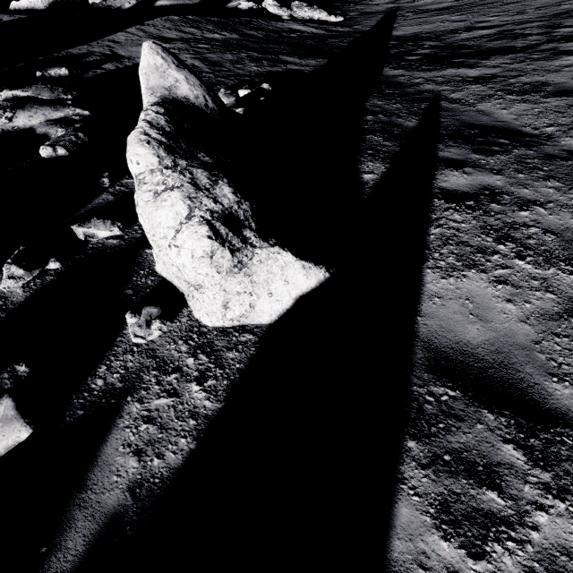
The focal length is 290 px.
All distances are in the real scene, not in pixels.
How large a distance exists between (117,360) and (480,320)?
4.02 m

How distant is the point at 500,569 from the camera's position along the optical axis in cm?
204

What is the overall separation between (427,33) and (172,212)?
15.2 metres

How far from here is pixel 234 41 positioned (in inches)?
489

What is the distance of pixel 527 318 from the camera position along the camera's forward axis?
3213 mm

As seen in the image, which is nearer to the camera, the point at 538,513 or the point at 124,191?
the point at 538,513

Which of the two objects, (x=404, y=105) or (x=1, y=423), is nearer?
(x=1, y=423)

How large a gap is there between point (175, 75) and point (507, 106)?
7437 millimetres

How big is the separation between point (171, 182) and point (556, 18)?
600 inches

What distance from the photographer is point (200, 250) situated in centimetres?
277

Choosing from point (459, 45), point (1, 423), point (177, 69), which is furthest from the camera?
point (459, 45)

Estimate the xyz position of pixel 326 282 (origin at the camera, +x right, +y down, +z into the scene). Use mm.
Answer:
(468, -47, 3367)

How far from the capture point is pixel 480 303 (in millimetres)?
3367

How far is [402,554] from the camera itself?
83.7 inches

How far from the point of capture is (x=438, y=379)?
9.44ft

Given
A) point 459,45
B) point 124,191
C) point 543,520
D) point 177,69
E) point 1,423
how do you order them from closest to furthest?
point 543,520 → point 1,423 → point 177,69 → point 124,191 → point 459,45

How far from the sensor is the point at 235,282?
3.10 metres

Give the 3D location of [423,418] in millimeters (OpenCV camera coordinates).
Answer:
(1277, 1227, 2662)

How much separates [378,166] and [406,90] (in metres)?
4.55

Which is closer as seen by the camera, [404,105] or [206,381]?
[206,381]

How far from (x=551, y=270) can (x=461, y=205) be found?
1471 millimetres

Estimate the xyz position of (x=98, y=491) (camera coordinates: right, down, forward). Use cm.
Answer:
(-157, 171, 238)

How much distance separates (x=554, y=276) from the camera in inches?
139
